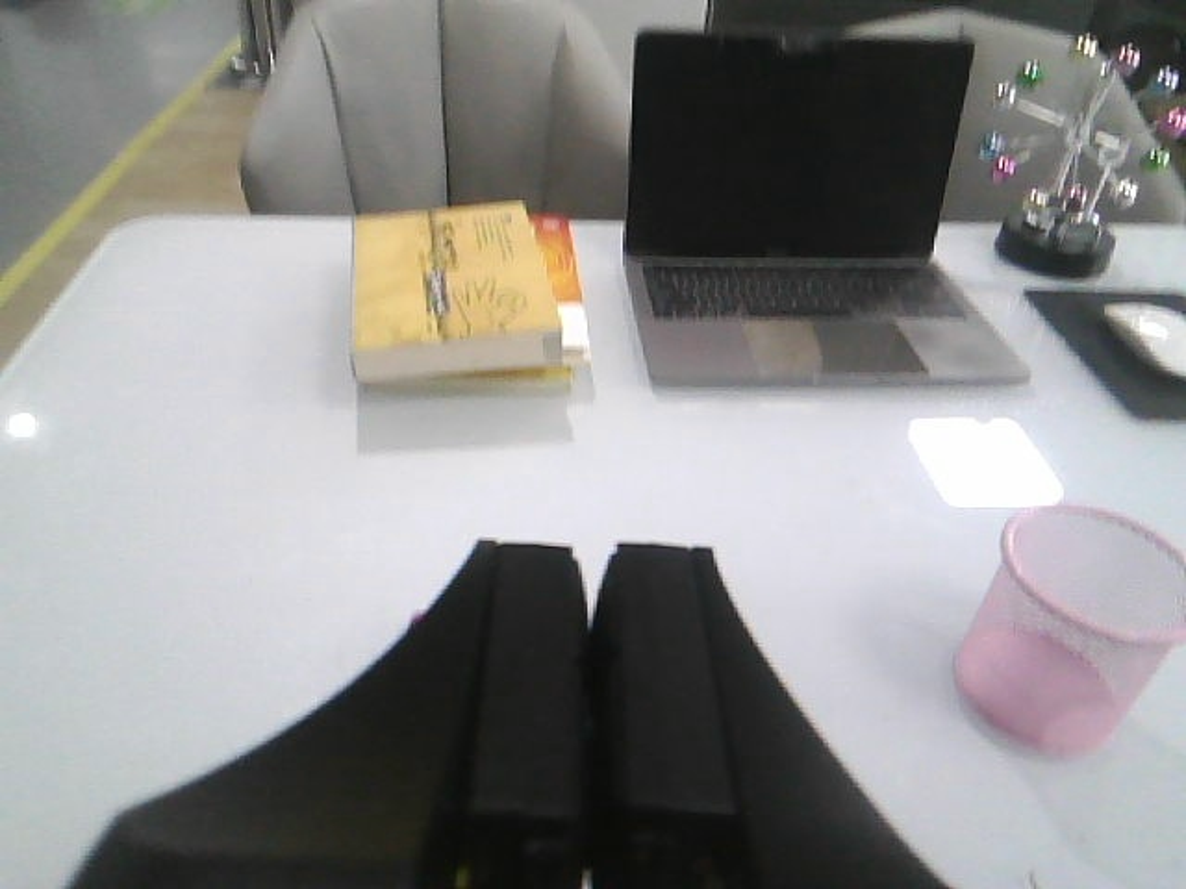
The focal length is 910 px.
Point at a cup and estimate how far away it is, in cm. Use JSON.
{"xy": [1081, 667], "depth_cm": 41.8}
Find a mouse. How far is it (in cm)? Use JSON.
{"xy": [1151, 328], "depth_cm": 75.8}
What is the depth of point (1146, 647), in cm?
39.9
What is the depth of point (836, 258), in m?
0.888
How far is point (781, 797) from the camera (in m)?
0.072
